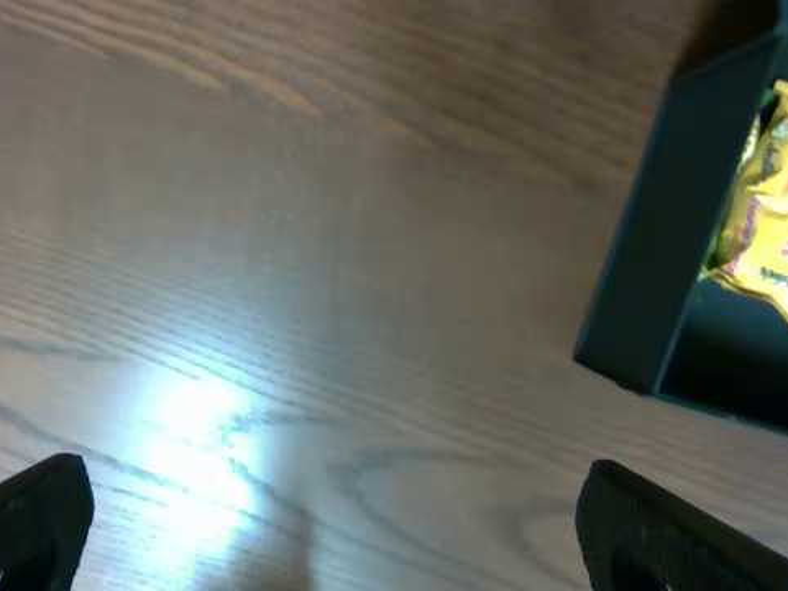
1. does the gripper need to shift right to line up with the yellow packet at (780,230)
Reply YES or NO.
YES.
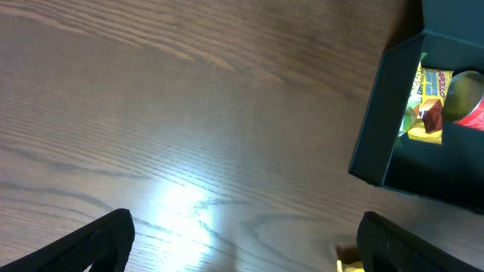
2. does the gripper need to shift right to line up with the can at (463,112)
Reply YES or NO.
YES.
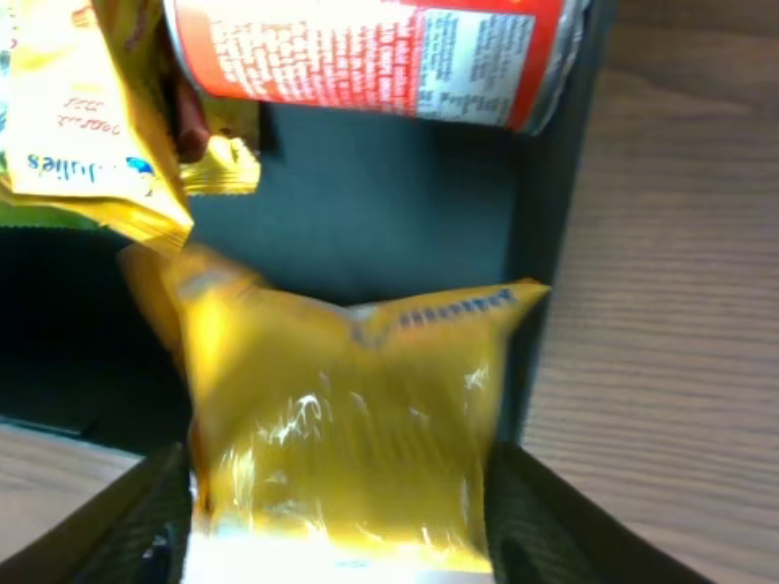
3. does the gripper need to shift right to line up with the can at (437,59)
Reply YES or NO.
YES.
